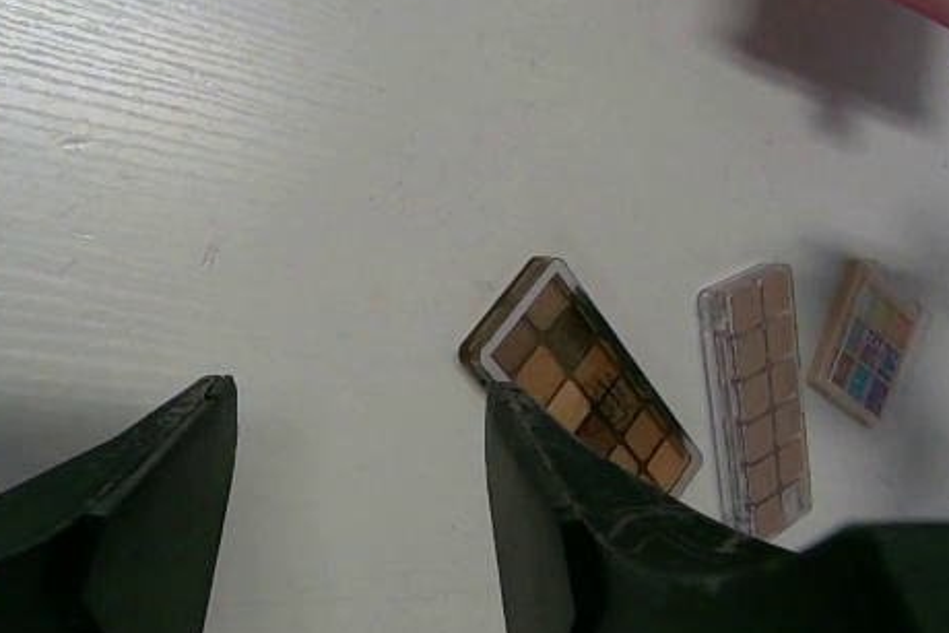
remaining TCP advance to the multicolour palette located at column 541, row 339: 10.2 cm.
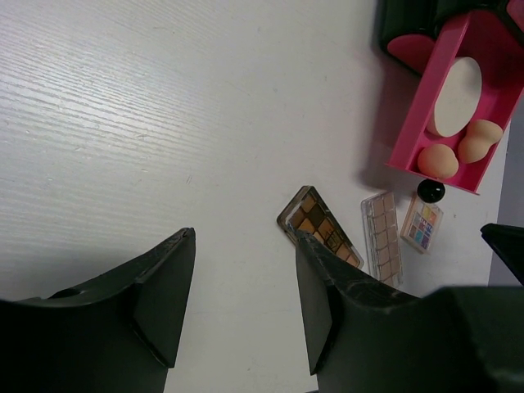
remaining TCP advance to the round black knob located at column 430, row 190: 17.1 cm.
